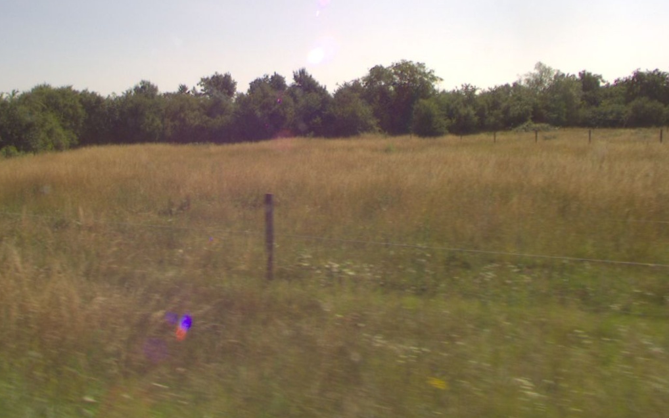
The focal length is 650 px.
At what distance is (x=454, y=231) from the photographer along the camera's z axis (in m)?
13.6

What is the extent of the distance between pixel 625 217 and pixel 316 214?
652 cm

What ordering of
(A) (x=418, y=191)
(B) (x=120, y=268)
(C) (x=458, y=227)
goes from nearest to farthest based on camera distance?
(B) (x=120, y=268) < (C) (x=458, y=227) < (A) (x=418, y=191)

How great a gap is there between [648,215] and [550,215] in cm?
172

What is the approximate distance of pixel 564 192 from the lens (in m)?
16.5

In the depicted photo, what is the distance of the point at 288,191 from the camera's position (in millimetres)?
20781

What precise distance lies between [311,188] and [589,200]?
277 inches

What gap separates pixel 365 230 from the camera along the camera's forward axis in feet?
45.0

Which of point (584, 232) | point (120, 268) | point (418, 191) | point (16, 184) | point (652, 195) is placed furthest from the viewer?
point (16, 184)

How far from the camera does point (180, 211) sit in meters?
17.2

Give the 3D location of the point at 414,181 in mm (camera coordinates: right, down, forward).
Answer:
(2200, -768, 18565)

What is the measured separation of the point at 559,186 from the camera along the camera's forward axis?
19245mm

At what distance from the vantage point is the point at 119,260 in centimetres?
1055

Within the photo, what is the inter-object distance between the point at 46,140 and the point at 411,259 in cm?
6346

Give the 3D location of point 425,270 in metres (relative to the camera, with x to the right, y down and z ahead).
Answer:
(1.24, 0.81, 9.43)

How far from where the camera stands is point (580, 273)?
11200 millimetres

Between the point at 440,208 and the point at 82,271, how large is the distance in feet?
27.5

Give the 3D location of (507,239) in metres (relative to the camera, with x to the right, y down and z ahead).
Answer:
(3.30, 0.54, 13.17)

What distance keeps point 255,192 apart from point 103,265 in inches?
437

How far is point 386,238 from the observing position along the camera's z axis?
524 inches

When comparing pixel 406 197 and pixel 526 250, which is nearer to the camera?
pixel 526 250

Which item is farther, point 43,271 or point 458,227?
point 458,227
